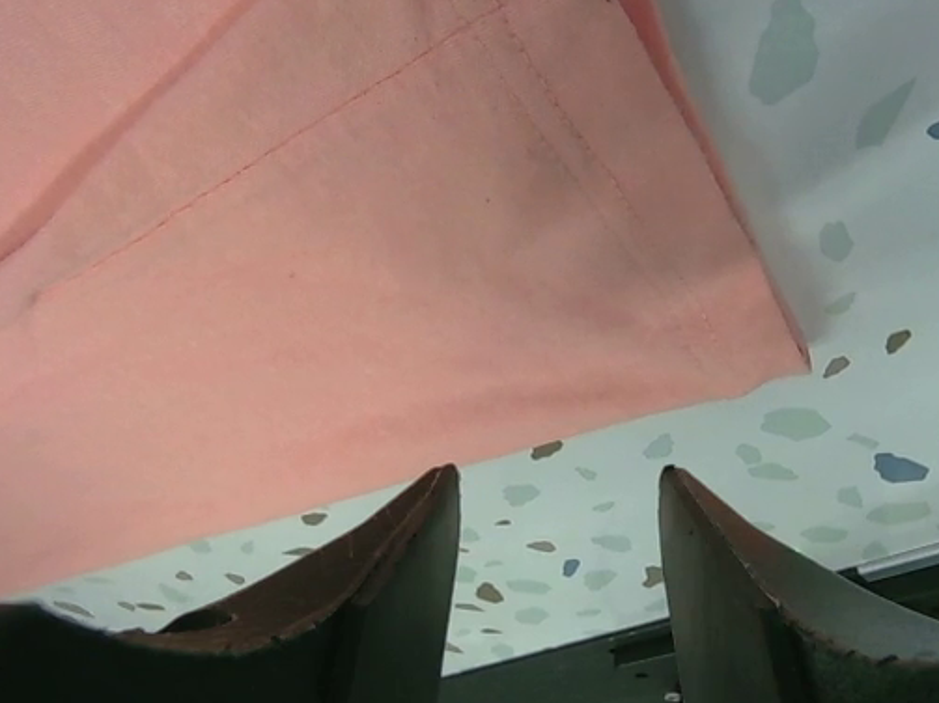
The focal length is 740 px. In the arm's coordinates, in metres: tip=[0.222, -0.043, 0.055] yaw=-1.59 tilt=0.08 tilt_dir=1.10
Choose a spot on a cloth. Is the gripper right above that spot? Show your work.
Cloth: pixel (331, 213)
Where the gripper would land: (572, 311)
Gap right in the image ≈ -0.056 m
Gap up in the image ≈ 0.026 m
Image right, in the arm's axes = (cos(yaw), sin(yaw)) = (cos(-1.59), sin(-1.59)) = (-0.019, -1.000)
Image up, in the arm's axes = (-sin(yaw), cos(yaw)) = (1.000, -0.019)
Move = gap right × image right + gap up × image up = -0.056 × (-0.019, -1.000) + 0.026 × (1.000, -0.019) = (0.027, 0.056) m
New position = tip + move = (0.222, -0.043) + (0.027, 0.056) = (0.249, 0.013) m
Distance to move = √(0.027² + 0.056²) = 0.062 m
Lined up (within 0.02 m)? 0.062 ≥ 0.02, so no
